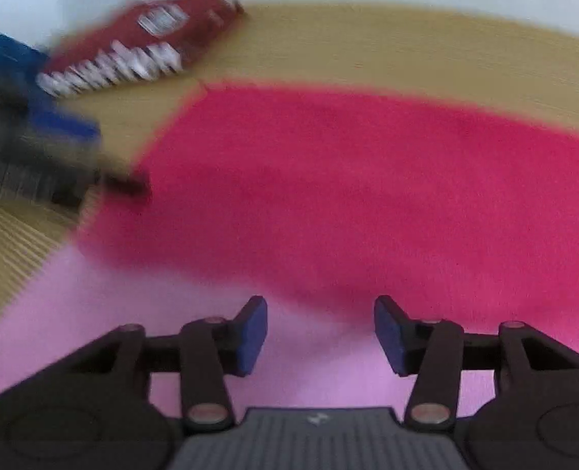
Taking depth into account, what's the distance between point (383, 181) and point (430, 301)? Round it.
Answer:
10 cm
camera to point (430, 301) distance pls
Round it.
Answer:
18 cm
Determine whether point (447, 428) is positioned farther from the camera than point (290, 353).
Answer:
no
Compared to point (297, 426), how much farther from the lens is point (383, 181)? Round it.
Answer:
19 cm
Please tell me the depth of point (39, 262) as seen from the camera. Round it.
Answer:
25 cm
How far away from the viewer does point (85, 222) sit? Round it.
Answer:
27 cm
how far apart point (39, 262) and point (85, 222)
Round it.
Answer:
5 cm
